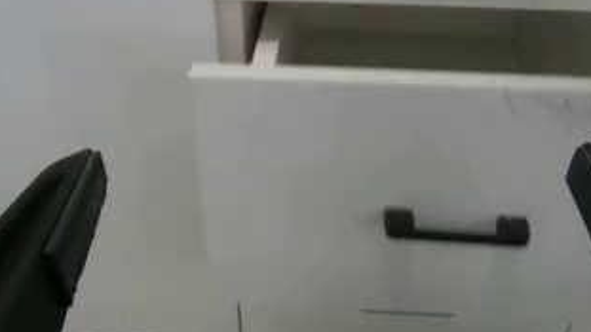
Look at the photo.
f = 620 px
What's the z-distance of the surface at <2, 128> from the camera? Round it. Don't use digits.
Fifty-seven centimetres.

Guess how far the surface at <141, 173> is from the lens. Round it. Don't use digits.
Fifty-nine centimetres.

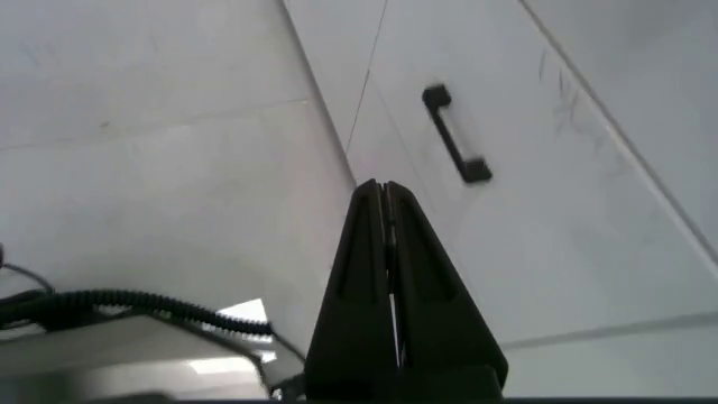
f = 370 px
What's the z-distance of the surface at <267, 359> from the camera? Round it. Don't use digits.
Forty-four centimetres.

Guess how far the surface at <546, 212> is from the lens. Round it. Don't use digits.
Twenty-nine centimetres.

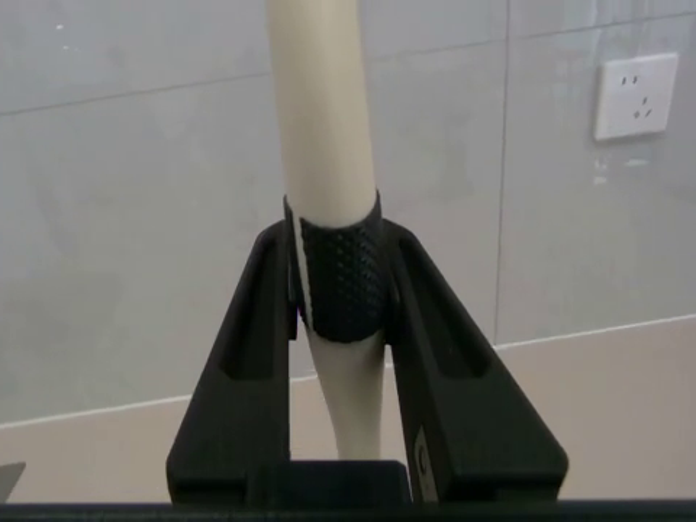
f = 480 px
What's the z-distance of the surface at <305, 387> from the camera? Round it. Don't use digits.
Sixty-three centimetres.

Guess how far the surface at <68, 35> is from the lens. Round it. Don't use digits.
Forty-six centimetres.

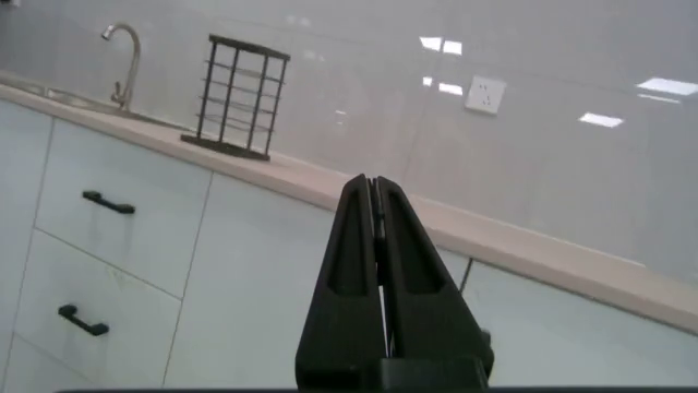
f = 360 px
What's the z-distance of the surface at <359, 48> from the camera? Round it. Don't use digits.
One hundred ten centimetres.

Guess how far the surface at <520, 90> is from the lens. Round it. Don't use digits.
Ninety-six centimetres.

